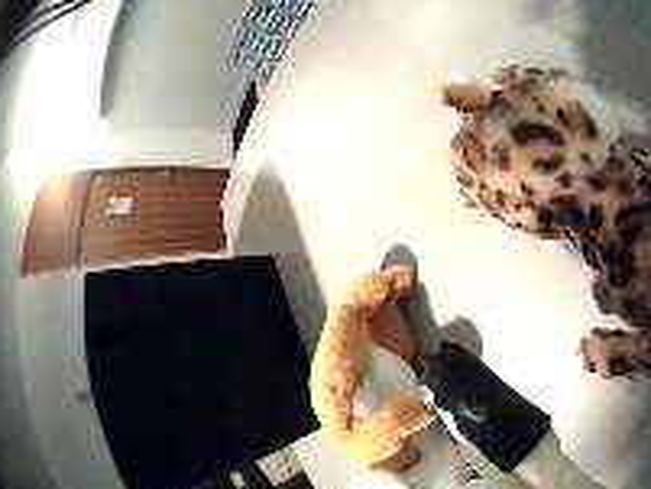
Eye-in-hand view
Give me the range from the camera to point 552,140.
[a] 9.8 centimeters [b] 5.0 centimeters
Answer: b
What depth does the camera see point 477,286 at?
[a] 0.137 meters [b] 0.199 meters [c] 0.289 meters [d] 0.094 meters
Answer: a
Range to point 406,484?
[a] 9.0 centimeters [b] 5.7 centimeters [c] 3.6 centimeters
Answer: a
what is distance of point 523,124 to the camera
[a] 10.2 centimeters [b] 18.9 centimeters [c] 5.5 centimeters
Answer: c
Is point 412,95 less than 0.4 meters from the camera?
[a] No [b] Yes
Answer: b
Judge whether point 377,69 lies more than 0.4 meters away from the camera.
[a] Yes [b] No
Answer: b
